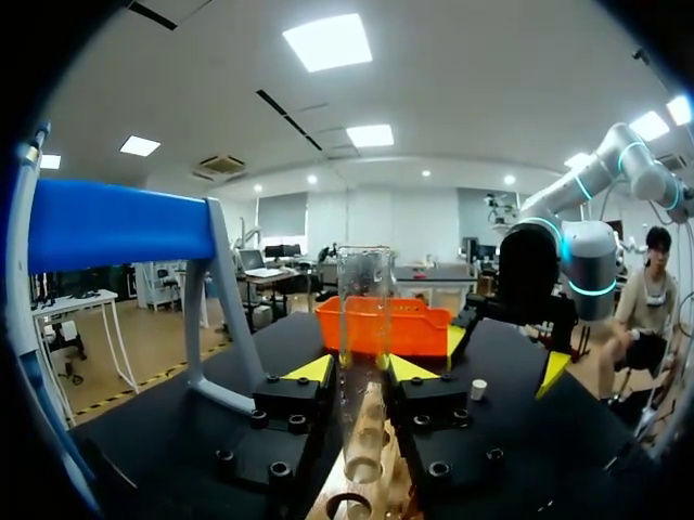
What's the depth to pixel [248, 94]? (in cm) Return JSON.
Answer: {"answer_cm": 164.7}
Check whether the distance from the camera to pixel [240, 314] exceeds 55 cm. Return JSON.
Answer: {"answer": false}
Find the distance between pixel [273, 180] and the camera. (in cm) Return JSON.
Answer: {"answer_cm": 434.1}
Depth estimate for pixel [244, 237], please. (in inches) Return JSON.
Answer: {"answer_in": 113.0}
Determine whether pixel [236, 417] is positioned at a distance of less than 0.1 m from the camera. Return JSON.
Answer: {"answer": false}
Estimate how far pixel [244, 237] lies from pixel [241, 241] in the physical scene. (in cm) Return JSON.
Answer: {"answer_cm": 10.8}
